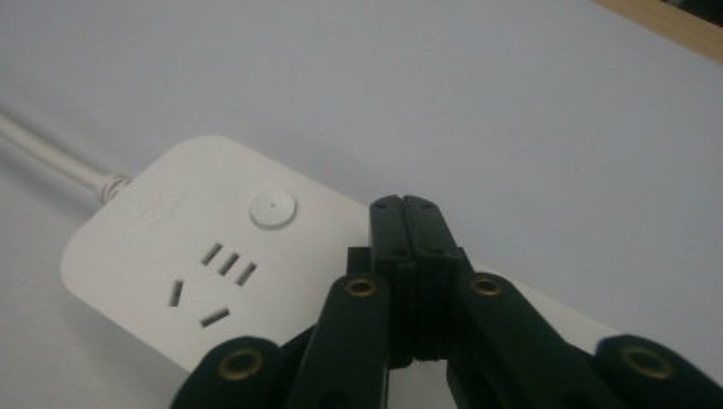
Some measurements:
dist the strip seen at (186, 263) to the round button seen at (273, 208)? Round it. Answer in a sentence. The direct distance between the strip seen at (186, 263) and the round button seen at (273, 208) works out to 3 cm.
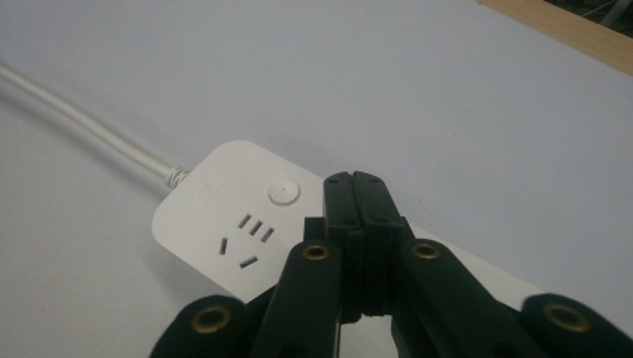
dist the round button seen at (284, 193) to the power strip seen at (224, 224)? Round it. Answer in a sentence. The direct distance between the round button seen at (284, 193) and the power strip seen at (224, 224) works out to 3 cm.
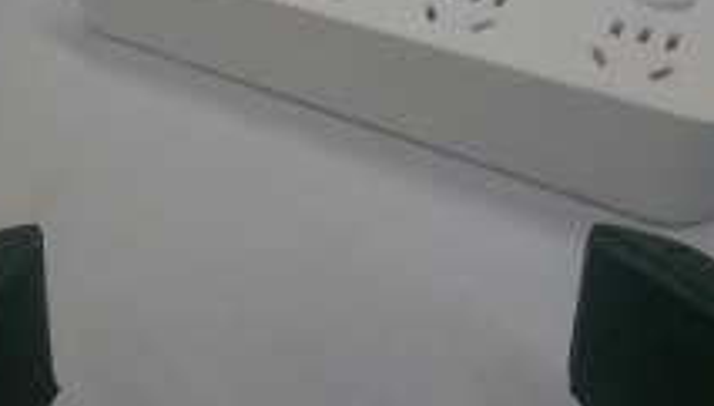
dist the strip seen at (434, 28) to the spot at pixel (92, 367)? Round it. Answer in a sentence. The direct distance between the strip seen at (434, 28) and the spot at pixel (92, 367) works out to 11 cm.
